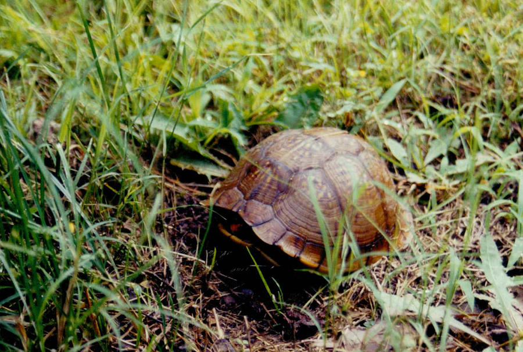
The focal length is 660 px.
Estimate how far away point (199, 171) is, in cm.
46.3
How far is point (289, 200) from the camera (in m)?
0.415
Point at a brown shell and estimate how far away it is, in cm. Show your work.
Pixel: (334, 189)
Edge pixels: (229, 176), (409, 215)
Size in the image = √((409 - 229)² + (215 - 176)²) = 184 px
Physical size ≈ 11.7 cm
Depth = focal length · physical size / size in the image = 660 · 11.7 / 184 = 42.0 cm
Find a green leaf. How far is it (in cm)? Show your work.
Pixel: (422, 311)
Edge pixels: (373, 292), (489, 342)
Size in the image = √((489 - 373)² + (342 - 292)²) = 126 px
Physical size ≈ 7.2 cm
Depth = focal length · physical size / size in the image = 660 · 7.2 / 126 = 37.7 cm
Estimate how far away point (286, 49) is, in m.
0.539
